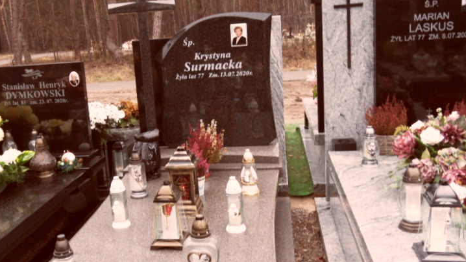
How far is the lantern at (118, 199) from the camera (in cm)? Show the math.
Edges: (116, 175), (121, 229)
Physical size: about 24.4 cm
Size in the image = sqrt((121 - 116)^2 + (229 - 175)^2) = 54 px
Focal length: about 460 px
Depth = focal length * physical size / size in the image = 460 * 24.4 / 54 = 207.9 cm
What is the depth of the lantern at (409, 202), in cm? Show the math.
Edges: (411, 163), (409, 232)
Physical size: about 28.1 cm
Size in the image = sqrt((411 - 409)^2 + (232 - 163)^2) = 69 px
Depth = focal length * physical size / size in the image = 460 * 28.1 / 69 = 187.3 cm
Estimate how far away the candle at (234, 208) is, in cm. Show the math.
Edges: (234, 176), (235, 234)
Physical size: about 27.8 cm
Size in the image = sqrt((235 - 234)^2 + (234 - 176)^2) = 58 px
Depth = focal length * physical size / size in the image = 460 * 27.8 / 58 = 220.5 cm
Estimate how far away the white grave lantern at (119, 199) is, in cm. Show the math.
Edges: (116, 175), (121, 229)
Physical size: about 24.8 cm
Size in the image = sqrt((121 - 116)^2 + (229 - 175)^2) = 54 px
Depth = focal length * physical size / size in the image = 460 * 24.8 / 54 = 211.3 cm
